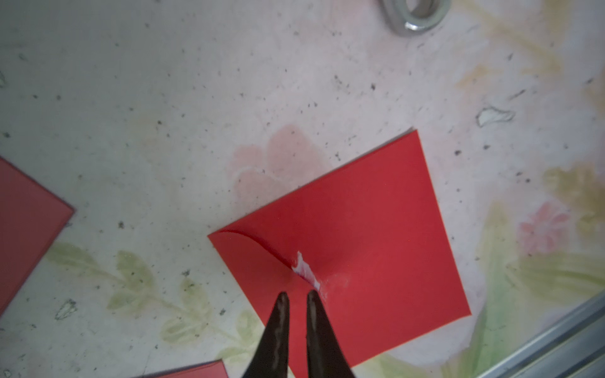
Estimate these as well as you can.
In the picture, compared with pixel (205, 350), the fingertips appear higher.
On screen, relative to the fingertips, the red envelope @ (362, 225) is higher.
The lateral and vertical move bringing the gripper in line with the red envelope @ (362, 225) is 1.3 in to the right and 0.9 in up.
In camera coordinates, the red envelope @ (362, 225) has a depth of 4.3 in.
